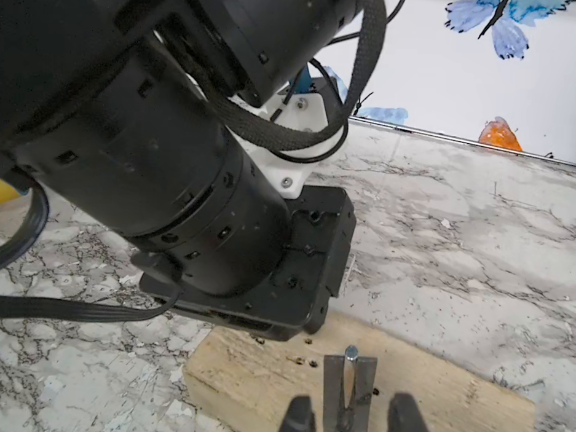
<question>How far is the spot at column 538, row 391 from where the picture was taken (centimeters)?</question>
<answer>27.9 cm</answer>
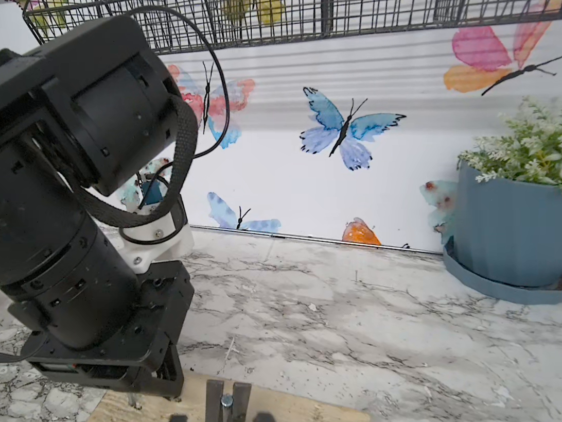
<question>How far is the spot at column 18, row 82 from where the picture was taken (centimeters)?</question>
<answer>12.1 cm</answer>
